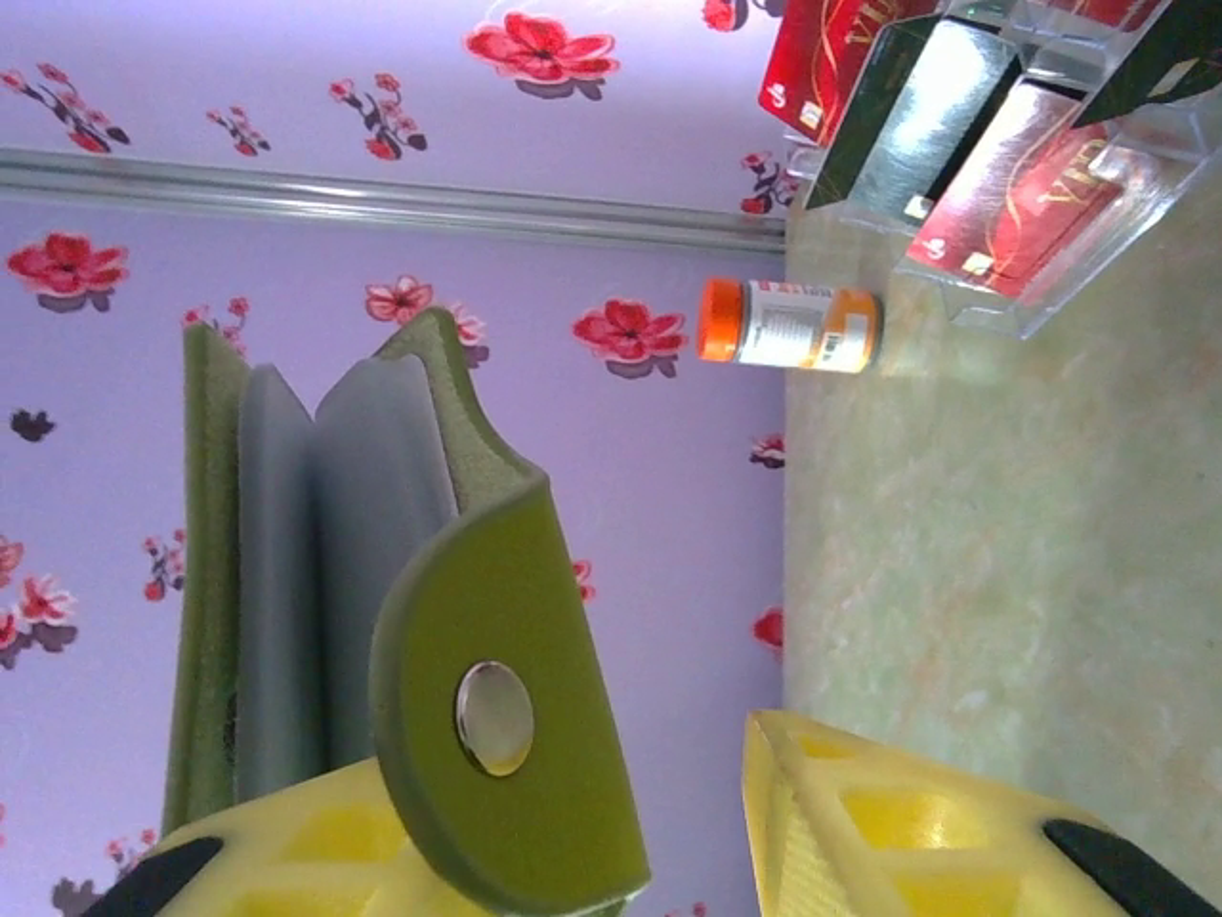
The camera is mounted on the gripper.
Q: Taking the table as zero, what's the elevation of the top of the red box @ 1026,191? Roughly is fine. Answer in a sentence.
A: Its top is 2 in up.
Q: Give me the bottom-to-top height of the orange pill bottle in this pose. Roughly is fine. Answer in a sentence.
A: Its top is 4 in up.
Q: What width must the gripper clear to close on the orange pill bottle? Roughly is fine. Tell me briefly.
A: 2 in wide.
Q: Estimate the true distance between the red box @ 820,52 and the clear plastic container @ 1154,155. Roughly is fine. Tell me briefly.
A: Somewhere around 5 in.
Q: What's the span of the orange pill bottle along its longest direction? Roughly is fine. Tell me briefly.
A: Approximately 4 in.
